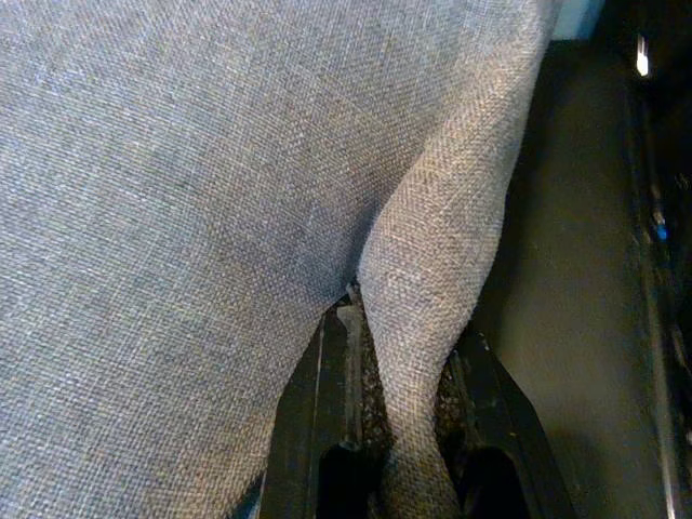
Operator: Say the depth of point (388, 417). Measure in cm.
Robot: 7.0cm
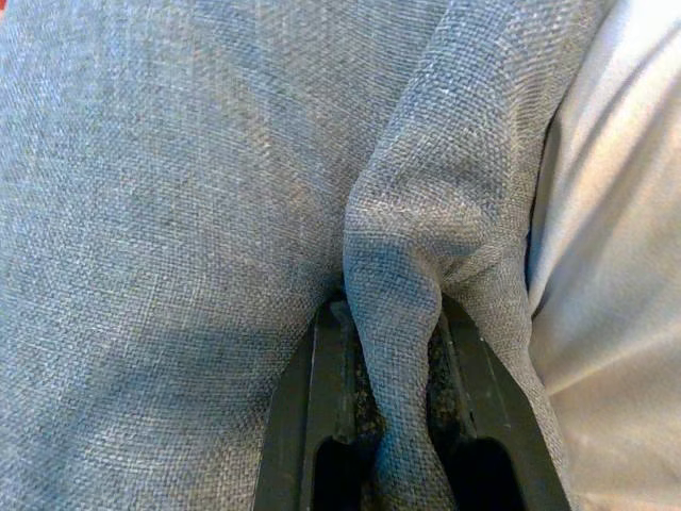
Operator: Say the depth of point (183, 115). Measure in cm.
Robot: 8.2cm
